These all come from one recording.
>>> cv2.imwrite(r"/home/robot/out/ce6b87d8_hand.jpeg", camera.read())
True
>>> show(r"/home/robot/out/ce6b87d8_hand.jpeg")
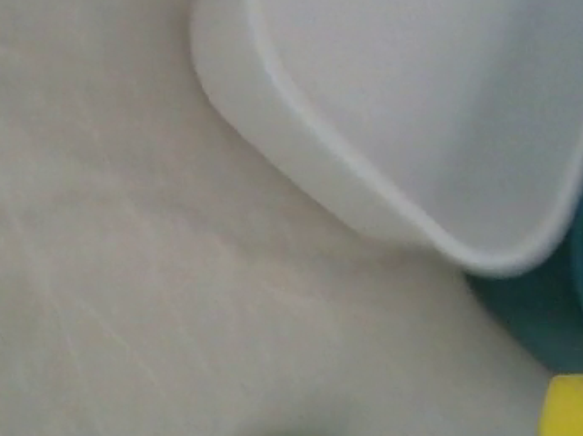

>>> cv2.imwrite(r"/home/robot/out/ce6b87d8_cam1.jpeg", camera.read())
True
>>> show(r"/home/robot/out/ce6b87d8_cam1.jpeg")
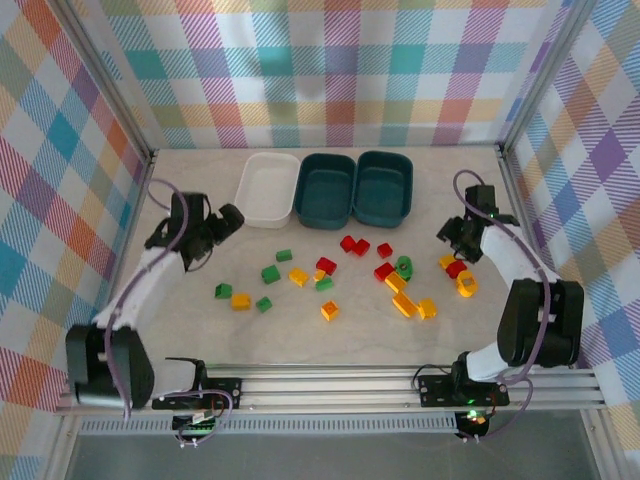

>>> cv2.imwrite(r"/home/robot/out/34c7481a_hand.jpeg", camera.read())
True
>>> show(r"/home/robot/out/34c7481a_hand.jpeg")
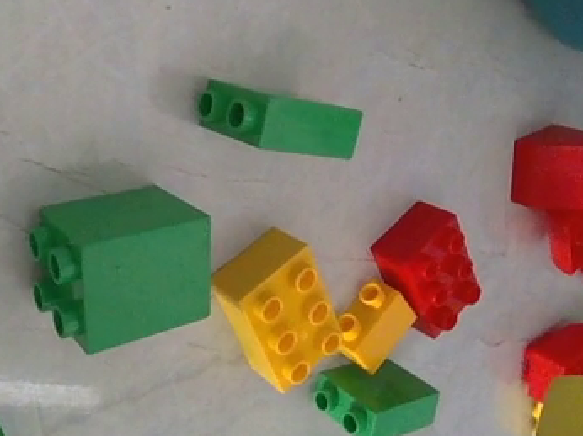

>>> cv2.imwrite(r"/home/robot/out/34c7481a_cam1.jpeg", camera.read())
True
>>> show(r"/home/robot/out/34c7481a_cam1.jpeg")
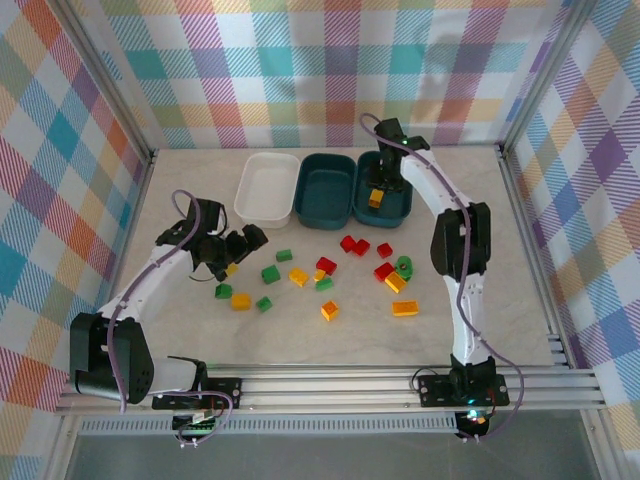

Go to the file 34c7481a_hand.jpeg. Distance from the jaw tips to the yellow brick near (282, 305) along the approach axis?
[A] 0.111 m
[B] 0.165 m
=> [A] 0.111 m
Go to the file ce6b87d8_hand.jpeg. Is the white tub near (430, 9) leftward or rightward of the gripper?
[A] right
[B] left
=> [A] right
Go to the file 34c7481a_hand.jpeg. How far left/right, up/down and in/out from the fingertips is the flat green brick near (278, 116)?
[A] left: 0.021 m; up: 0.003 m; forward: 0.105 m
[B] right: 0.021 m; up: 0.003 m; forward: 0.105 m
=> [B] right: 0.021 m; up: 0.003 m; forward: 0.105 m
